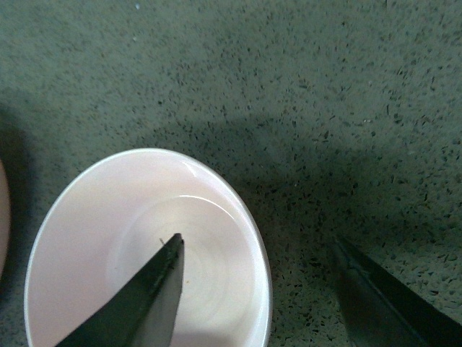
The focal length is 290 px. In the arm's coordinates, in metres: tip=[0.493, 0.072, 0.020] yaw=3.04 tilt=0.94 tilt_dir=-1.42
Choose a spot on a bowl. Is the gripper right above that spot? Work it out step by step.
Bowl: at (109, 238)
Going straight down, the gripper lands at: (259, 244)
Gap right in the picture ≈ -0.094 m
Gap up in the picture ≈ 0.011 m
Picture right, in the arm's axes = (cos(yaw), sin(yaw)) = (cos(3.04), sin(3.04)) = (-0.995, 0.101)
Picture up, in the arm's axes = (-sin(yaw), cos(yaw)) = (-0.101, -0.995)
Move = gap right × picture right + gap up × picture up = -0.094 × (-0.995, 0.101) + 0.011 × (-0.101, -0.995) = (0.092, -0.020) m
New position = tip + move = (0.493, 0.072) + (0.092, -0.020) = (0.585, 0.052) m
Length of the move = √(0.092² + (-0.020)²) = 0.094 m
Lined up (within 0.02 m)? 0.094 ≥ 0.02, so no
